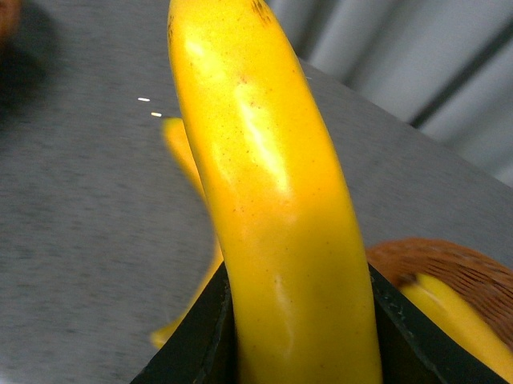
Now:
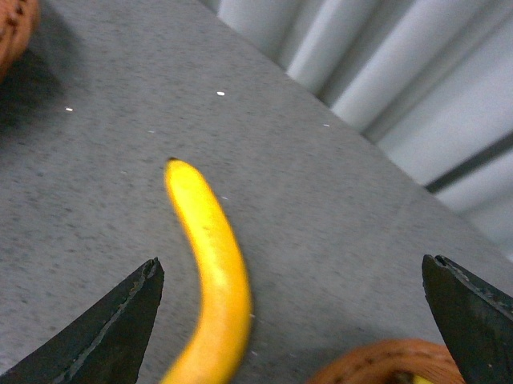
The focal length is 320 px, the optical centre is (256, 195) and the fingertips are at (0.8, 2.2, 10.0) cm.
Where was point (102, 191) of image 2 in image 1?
[107, 155]
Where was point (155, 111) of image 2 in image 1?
[143, 81]
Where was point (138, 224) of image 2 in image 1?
[146, 180]
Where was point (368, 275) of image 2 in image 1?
[367, 204]
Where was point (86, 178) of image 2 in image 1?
[91, 145]
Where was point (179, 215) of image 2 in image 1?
[183, 168]
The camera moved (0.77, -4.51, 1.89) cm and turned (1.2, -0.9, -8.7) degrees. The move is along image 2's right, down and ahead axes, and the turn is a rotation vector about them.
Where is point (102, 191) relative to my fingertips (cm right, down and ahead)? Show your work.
Match in image 1: (107, 155)
Lens distortion: small
Without the rotation = (107, 155) rotated by (-1.2, 0.9, 8.7) degrees = (121, 141)
Disparity in y = 141 - 191 = -50 px
Pixels from centre = 141 - 195 = -54 px
Depth = (focal length · move down - pixels from centre · move ahead) / disparity = (320 · (-4.51) - (-54) · 1.89) / (-50) = (-1443.2 - (-102.06)) / (-50) = -1341.14 / (-50) = 26.8 cm
Right of the camera = (x - centre x) · depth / focal length = (102 - 256) · 26.8 / 320 = -12.9 cm
Down from the camera = (y - centre y) · depth / focal length = (191 - 195) · 26.8 / 320 = -0.3 cm
Offset = (right, down, depth) - fingertips = (-12.9, -0.3, 26.8) - (0.8, 2.2, 10.0) = (-13.7, -2.5, 16.8) cm
Between the fingers? no
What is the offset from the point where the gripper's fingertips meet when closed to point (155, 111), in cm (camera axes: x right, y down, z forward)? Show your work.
Match in image 1: (143, 81)
Lens distortion: small
Without the rotation = (143, 81) rotated by (-1.2, 0.9, 8.7) degrees = (167, 74)
Disparity in y = 74 - 111 = -37 px
Pixels from centre = 74 - 195 = -121 px
Depth = (focal length · move down - pixels from centre · move ahead) / disparity = (320 · (-4.51) - (-121) · 1.89) / (-37) = (-1443.2 - (-228.69)) / (-37) = -1214.51 / (-37) = 32.8 cm
Right of the camera = (x - centre x) · depth / focal length = (155 - 256) · 32.8 / 320 = -10.4 cm
Down from the camera = (y - centre y) · depth / focal length = (111 - 195) · 32.8 / 320 = -8.6 cm
Offset = (right, down, depth) - fingertips = (-10.4, -8.6, 32.8) - (0.8, 2.2, 10.0) = (-11.2, -10.8, 22.8) cm
Between the fingers? no
